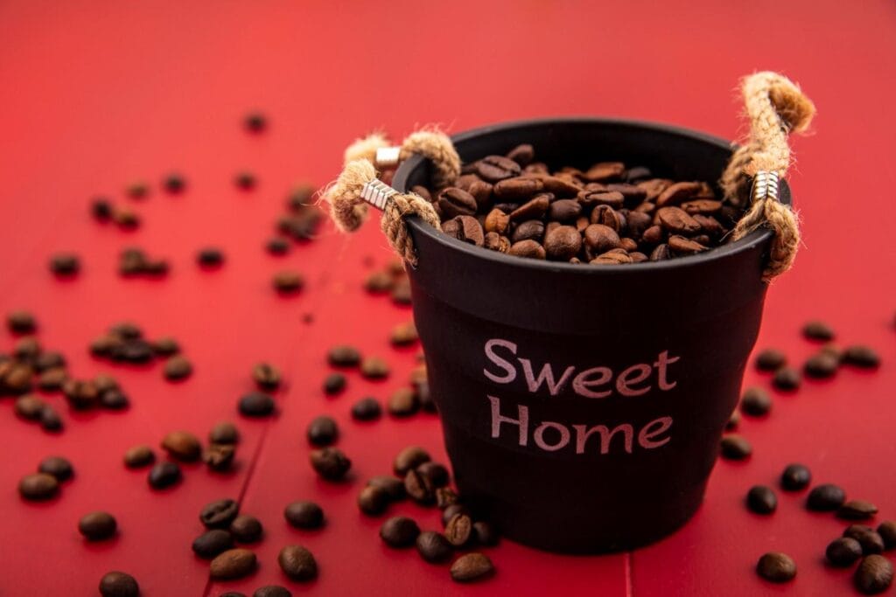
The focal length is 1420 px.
The estimated width of the black bucket is 111 mm.
Judging from the image, the bucket rim is about 97 mm long.
The black bucket is at a depth of 349 mm.
